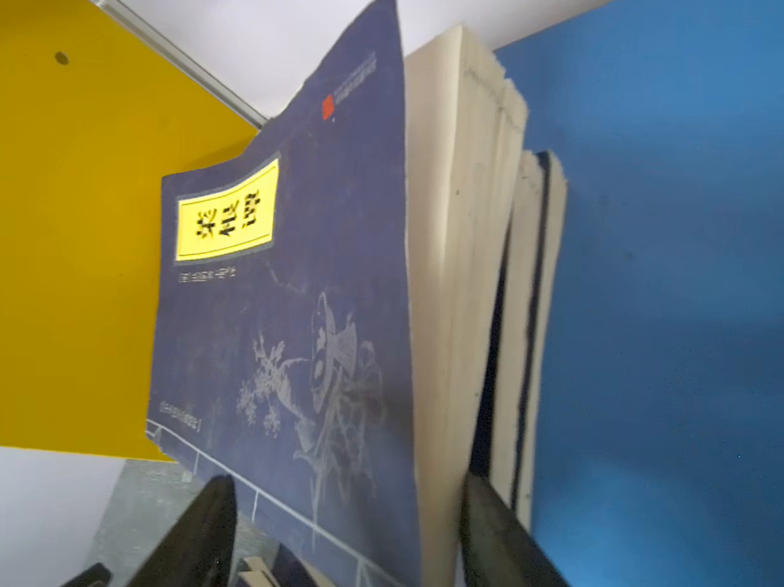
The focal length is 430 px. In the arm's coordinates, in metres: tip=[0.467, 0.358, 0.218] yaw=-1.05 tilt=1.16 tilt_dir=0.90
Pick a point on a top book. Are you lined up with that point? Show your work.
Top book: pixel (328, 282)
Going straight down, the gripper lands at: (343, 501)
Offset right in the image ≈ 0.003 m
Offset up in the image ≈ 0.048 m
Image right, in the arm's axes = (cos(yaw), sin(yaw)) = (cos(-1.05), sin(-1.05)) = (0.498, -0.867)
Image up, in the arm's axes = (-sin(yaw), cos(yaw)) = (0.867, 0.498)
Move = offset right · image right + offset up · image up = 0.003 · (0.498, -0.867) + 0.048 · (0.867, 0.498) = (0.043, 0.021) m
Target = tip + move = (0.467, 0.358) + (0.043, 0.021) = (0.510, 0.379) m
Length of the move = √(0.043² + 0.021²) = 0.048 m
Lined up (within 0.02 m)? 0.048 ≥ 0.02, so no
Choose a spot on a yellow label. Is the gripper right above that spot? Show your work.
Yellow label: pixel (227, 219)
Going straight down, the gripper lands at: (343, 501)
Offset right in the image ≈ -0.060 m
Offset up in the image ≈ 0.101 m
Image right, in the arm's axes = (cos(yaw), sin(yaw)) = (cos(-1.05), sin(-1.05)) = (0.498, -0.867)
Image up, in the arm's axes = (-sin(yaw), cos(yaw)) = (0.867, 0.498)
Move = offset right · image right + offset up · image up = -0.060 · (0.498, -0.867) + 0.101 · (0.867, 0.498) = (0.058, 0.102) m
Target = tip + move = (0.467, 0.358) + (0.058, 0.102) = (0.525, 0.460) m
Length of the move = √(0.058² + 0.102²) = 0.117 m
Lined up (within 0.02 m)? 0.117 ≥ 0.02, so no
